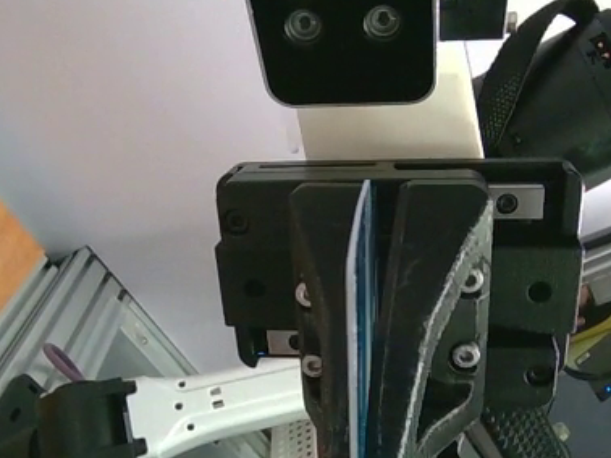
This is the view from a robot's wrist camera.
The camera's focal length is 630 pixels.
- depth from camera for pixel (x=186, y=180)
A) 72.8 centimeters
B) 35.1 centimeters
- A)
- Pixel (x=91, y=84) — depth?
A) 34.8 centimeters
B) 67.1 centimeters
- B)
- Camera-to-pixel (x=165, y=135) range?
A) 139.4 centimeters
B) 69.9 centimeters
- B)
- how far away is pixel (x=193, y=246) from the camera in this shot
A) 165.0 centimeters
B) 77.8 centimeters
- B)
- Pixel (x=479, y=204) — depth?
A) 23.2 centimeters
B) 14.5 centimeters
- B)
